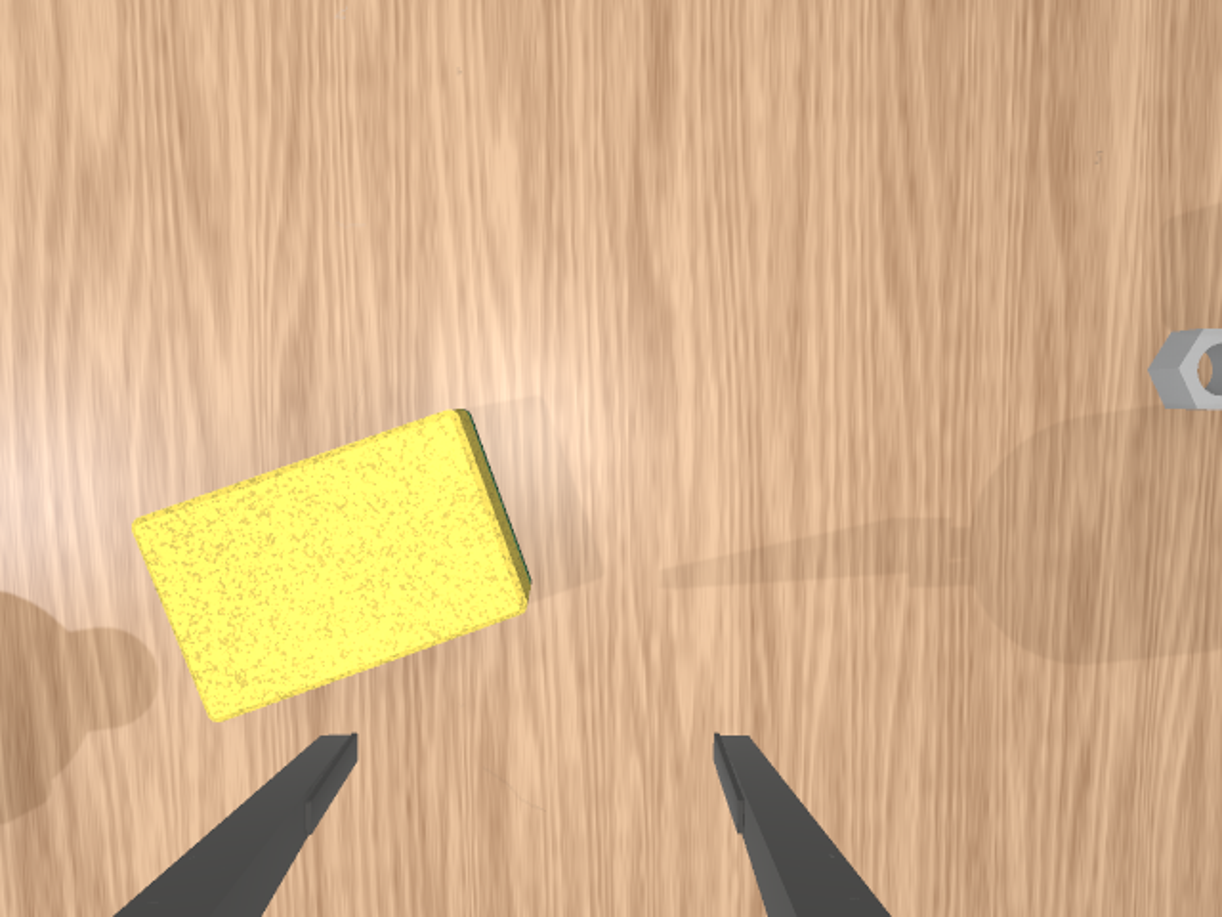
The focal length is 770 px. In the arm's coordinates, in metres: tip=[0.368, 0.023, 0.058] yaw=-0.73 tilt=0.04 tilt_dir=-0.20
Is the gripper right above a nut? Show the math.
Nut: at (1180, 369)
Spot straight below the gripper: (547, 614)
Error right in the picture ≈ 0.201 m
Error up in the picture ≈ 0.082 m
Picture right, in the arm's axes = (cos(yaw), sin(yaw)) = (cos(-0.73), sin(-0.73)) = (0.745, -0.667)
Picture up, in the arm's axes = (-sin(yaw), cos(yaw)) = (0.667, 0.745)
Move = error right × picture right + error up × picture up = 0.201 × (0.745, -0.667) + 0.082 × (0.667, 0.745) = (0.204, -0.073) m
New position = tip + move = (0.368, 0.023) + (0.204, -0.073) = (0.572, -0.050) m
Distance to move = √(0.204² + (-0.073)²) = 0.217 m
Lined up (within 0.02 m)? 0.217 ≥ 0.02, so no
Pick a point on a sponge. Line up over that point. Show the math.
Sponge: at (335, 564)
Spot straight below the gripper: (547, 614)
Error right in the picture ≈ -0.059 m
Error up in the picture ≈ 0.024 m
Picture right, in the arm's axes = (cos(yaw), sin(yaw)) = (cos(-0.73), sin(-0.73)) = (0.745, -0.667)
Picture up, in the arm's axes = (-sin(yaw), cos(yaw)) = (0.667, 0.745)
Move = error right × picture right + error up × picture up = -0.059 × (0.745, -0.667) + 0.024 × (0.667, 0.745) = (-0.028, 0.057) m
New position = tip + move = (0.368, 0.023) + (-0.028, 0.057) = (0.340, 0.080) m
Distance to move = √((-0.028)² + 0.057²) = 0.064 m
Lined up to begin with (within 0.02 m)? 0.064 ≥ 0.02, so no
